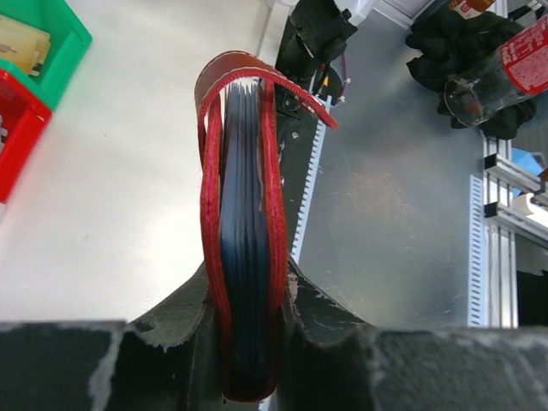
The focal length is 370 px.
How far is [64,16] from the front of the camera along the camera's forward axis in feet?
1.407

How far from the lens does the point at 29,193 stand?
40.7 cm

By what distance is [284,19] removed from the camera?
0.655 meters

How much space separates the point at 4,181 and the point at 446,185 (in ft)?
2.314

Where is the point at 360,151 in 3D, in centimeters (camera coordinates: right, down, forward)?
(15.0, -9.4, 65.0)

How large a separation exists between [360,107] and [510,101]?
27.5 centimetres

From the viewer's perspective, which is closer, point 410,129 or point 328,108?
point 328,108

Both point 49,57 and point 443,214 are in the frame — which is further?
point 443,214

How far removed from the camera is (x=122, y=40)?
512mm

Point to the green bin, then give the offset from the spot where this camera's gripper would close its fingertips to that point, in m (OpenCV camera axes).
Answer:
(70,41), offset (-0.239, -0.220, 0.289)

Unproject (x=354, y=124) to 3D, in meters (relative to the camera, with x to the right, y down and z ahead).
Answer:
(0.142, -0.143, 0.663)

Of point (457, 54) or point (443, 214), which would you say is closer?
point (443, 214)

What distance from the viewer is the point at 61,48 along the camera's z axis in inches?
16.83

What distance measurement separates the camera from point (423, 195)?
68.8 cm

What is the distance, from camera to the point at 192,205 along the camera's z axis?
491 millimetres

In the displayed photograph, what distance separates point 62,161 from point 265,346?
432 mm

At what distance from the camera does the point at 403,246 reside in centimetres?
63.1

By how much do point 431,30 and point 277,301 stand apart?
837mm
